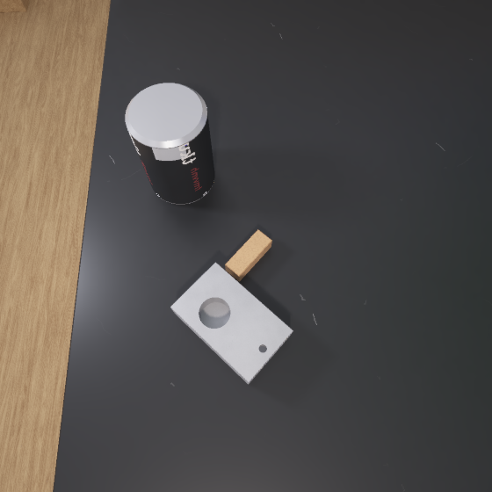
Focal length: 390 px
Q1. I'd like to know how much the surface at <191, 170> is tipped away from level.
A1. About 90 deg

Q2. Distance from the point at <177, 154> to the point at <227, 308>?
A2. About 15 centimetres

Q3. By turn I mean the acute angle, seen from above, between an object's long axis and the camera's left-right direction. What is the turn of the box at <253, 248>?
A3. About 49 deg

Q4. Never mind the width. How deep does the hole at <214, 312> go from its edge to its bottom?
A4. About 2 centimetres

